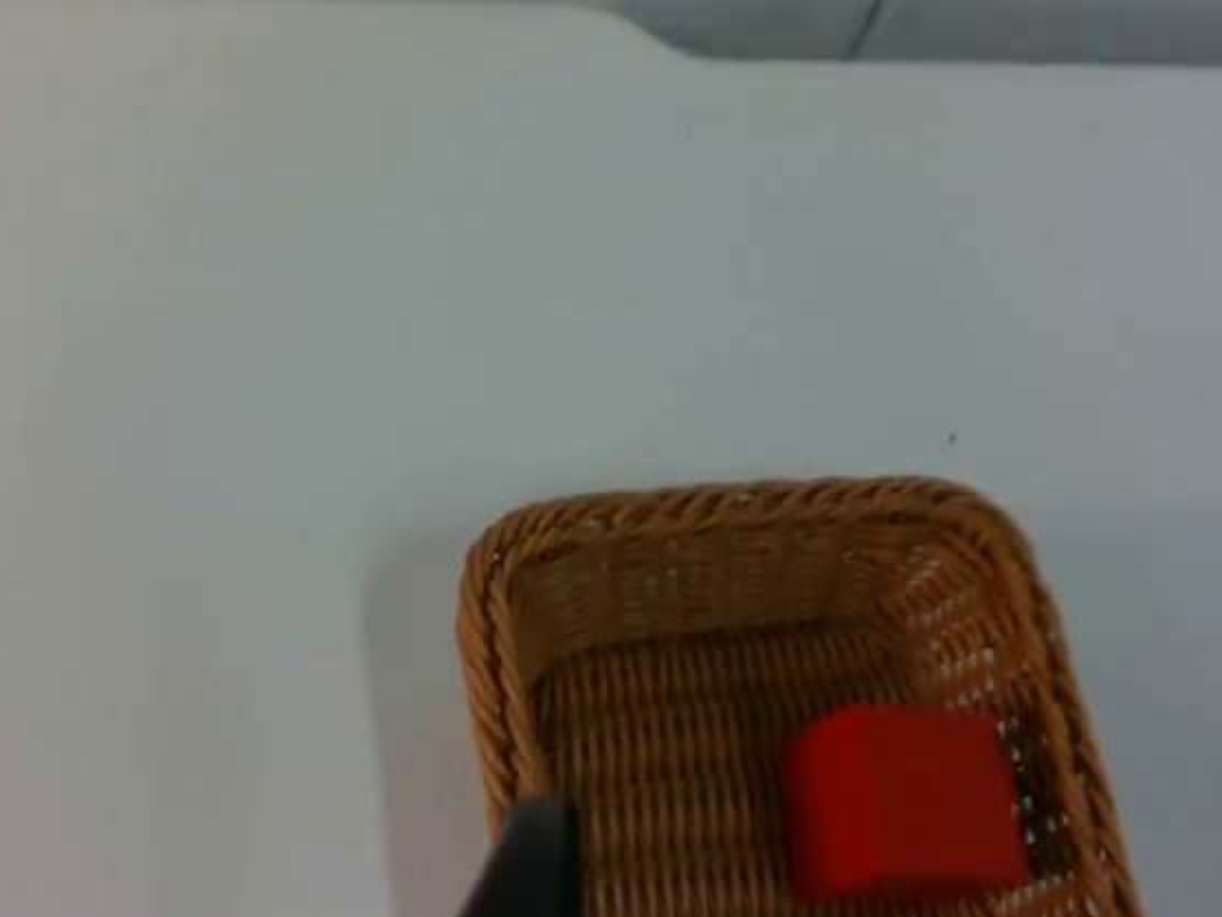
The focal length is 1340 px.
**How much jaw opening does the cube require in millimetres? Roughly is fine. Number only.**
70

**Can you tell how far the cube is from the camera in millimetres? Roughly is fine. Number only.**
399

